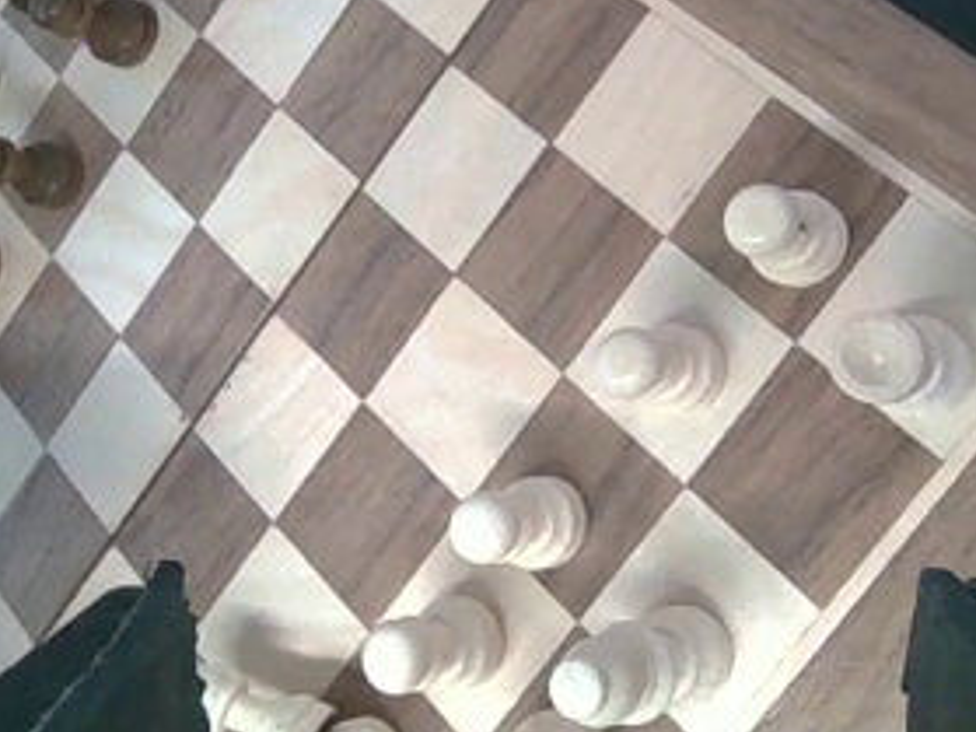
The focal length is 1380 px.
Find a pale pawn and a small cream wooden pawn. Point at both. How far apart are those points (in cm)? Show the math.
Pale pawn: pixel (662, 660), depth ≈ 20.3 cm
Small cream wooden pawn: pixel (781, 229), depth ≈ 20.4 cm
Gap in the image plane ≈ 6.6 cm
Depth gap = 20.4 - 20.3 = 0.1 cm
Distance = √(gap in the image plane² + depth gap²) = √(6.6² + 0.1²) = 6.6 cm
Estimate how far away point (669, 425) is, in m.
0.233
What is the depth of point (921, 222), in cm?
22.0
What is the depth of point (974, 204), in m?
0.217
